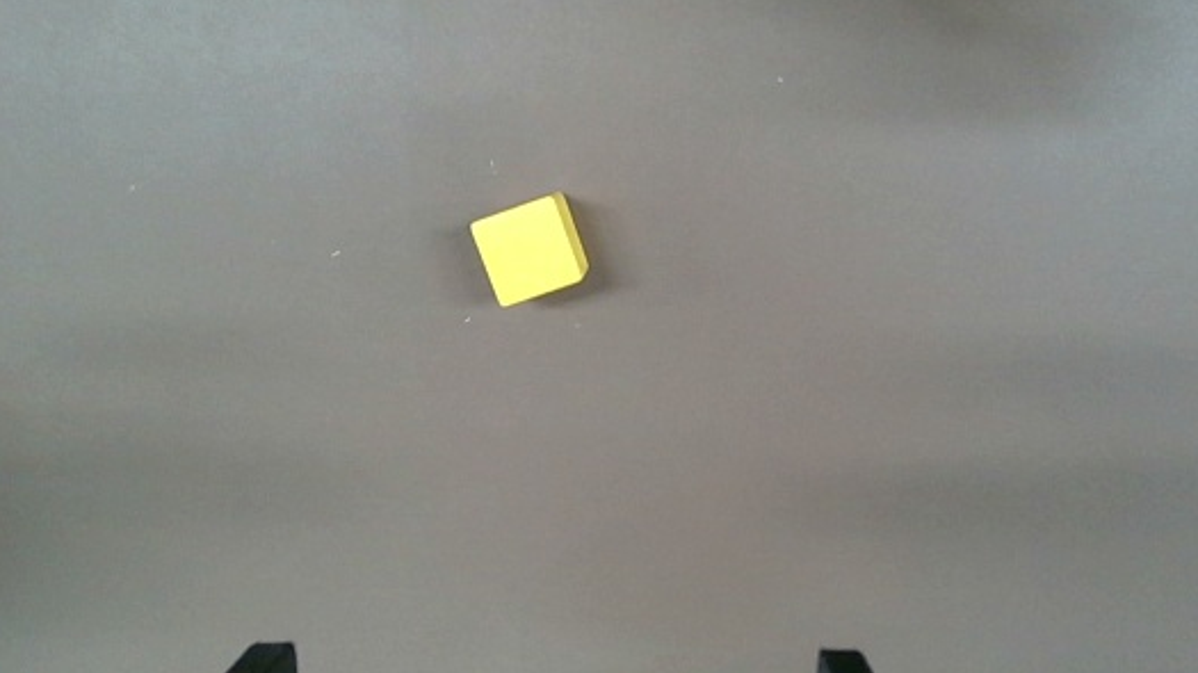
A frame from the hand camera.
What's the range from the camera to the yellow block?
[1] 1.021 m
[2] 0.477 m
2
How much is the width of the yellow block?
[1] 0.007 m
[2] 0.054 m
[3] 0.027 m
[4] 0.013 m
2
